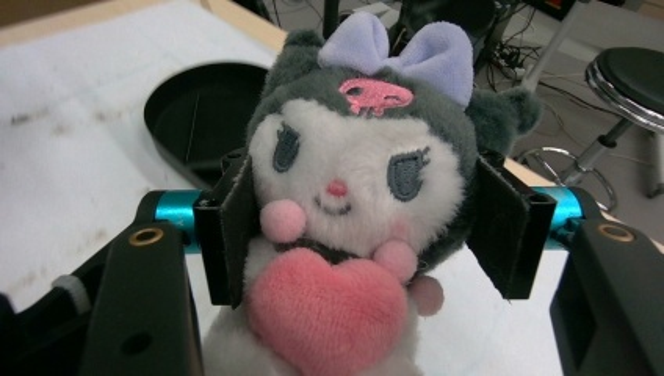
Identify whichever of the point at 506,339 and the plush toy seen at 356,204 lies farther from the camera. The point at 506,339
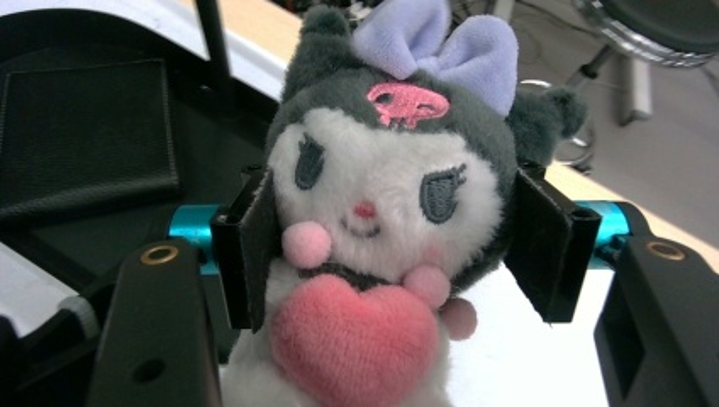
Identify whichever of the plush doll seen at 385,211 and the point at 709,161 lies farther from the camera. The point at 709,161
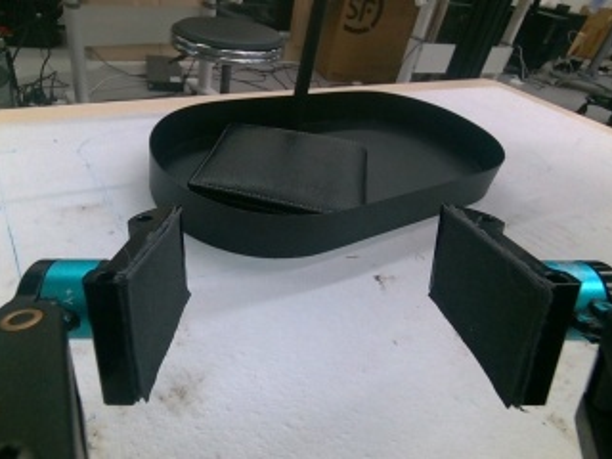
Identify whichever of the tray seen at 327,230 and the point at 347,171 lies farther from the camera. The point at 347,171
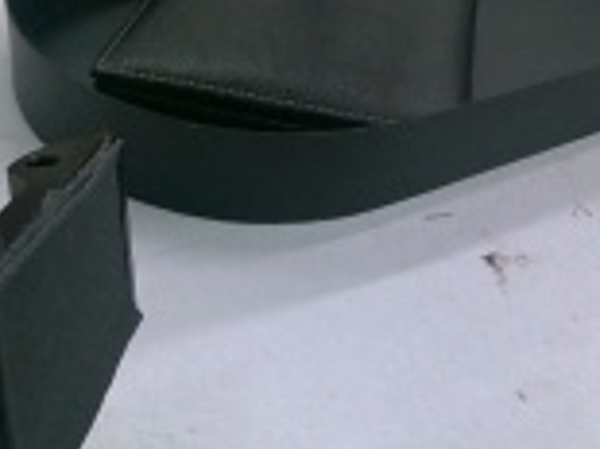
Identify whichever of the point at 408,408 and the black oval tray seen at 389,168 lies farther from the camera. The black oval tray seen at 389,168
